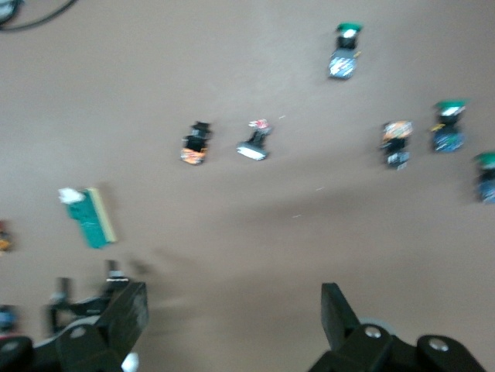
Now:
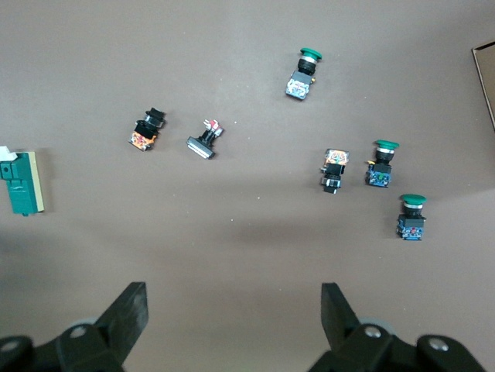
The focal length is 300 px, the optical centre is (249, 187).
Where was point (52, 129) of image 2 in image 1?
[107, 162]
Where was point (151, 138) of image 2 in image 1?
[200, 151]
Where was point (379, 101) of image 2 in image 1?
[433, 60]
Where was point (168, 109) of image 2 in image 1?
[211, 119]
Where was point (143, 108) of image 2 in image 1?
[187, 124]
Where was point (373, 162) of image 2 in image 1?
[438, 127]
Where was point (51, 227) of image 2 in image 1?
[123, 255]
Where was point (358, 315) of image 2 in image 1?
[449, 291]
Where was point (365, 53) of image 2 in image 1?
[408, 12]
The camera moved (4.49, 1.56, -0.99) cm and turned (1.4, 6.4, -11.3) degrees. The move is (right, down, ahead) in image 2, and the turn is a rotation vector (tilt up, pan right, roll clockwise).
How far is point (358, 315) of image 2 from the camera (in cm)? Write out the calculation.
Match in image 1: (449, 291)
Lens distortion: small
Corrected for the turn = (449, 291) rotated by (-1.4, -6.4, 11.3) degrees = (383, 325)
Parallax in x = 383 - 358 = 25 px
Pixels from centre = 383 - 249 = 134 px
Depth = (focal length * move right - pixels from centre * move ahead) / parallax = (300 * 4.49 - 134 * (-0.99)) / 25 = (1347 - (-132.66)) / 25 = 1479.66 / 25 = 59.2 cm
